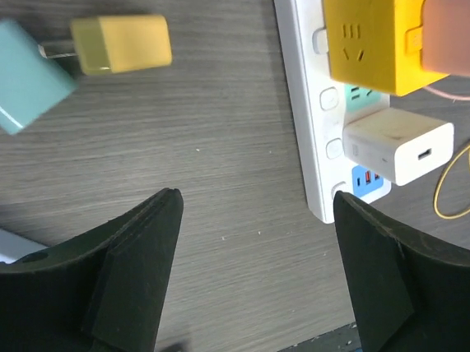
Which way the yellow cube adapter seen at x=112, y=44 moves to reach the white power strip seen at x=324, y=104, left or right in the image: right.
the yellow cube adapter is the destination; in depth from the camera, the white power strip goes closer
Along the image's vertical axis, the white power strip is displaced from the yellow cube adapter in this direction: down.
